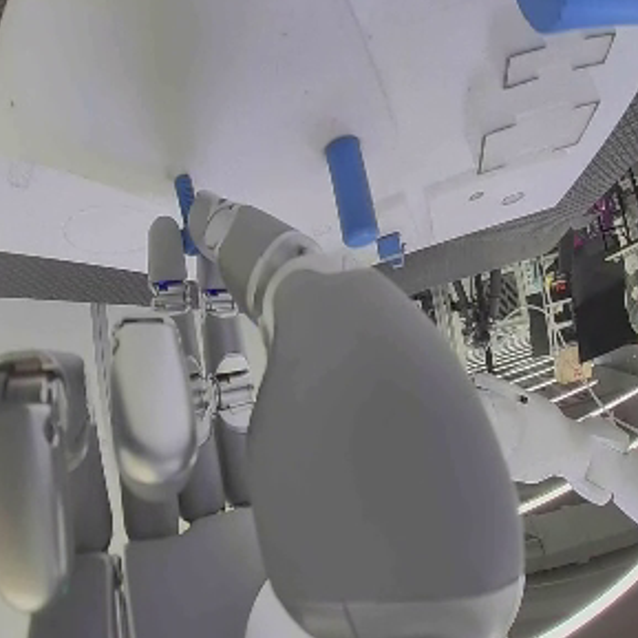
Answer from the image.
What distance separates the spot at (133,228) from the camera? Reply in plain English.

From the lens, the spot at (133,228) is about 16.1 cm away.

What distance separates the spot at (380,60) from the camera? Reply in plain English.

From the lens, the spot at (380,60) is about 9.2 cm away.

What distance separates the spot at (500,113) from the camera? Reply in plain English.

From the lens, the spot at (500,113) is about 10.8 cm away.

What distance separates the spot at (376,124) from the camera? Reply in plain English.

From the lens, the spot at (376,124) is about 11.5 cm away.

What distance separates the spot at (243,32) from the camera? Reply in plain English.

From the lens, the spot at (243,32) is about 6.5 cm away.

